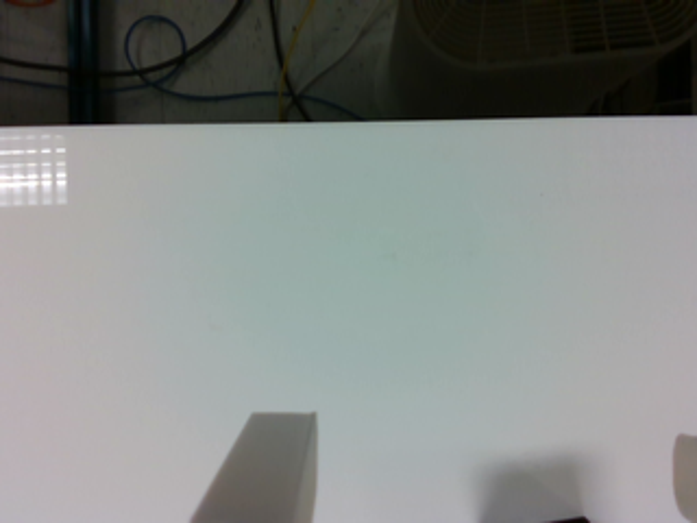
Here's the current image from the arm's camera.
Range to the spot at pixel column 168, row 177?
36.9 cm.

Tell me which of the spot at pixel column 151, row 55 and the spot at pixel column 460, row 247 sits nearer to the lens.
The spot at pixel column 460, row 247, it seems.

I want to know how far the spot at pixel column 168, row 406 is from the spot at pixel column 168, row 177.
Roughly 12.4 cm in a straight line.

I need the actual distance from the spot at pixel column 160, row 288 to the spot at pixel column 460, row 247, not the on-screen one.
It comes to 16.6 cm.

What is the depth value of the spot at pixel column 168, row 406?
Roughly 36.0 cm.

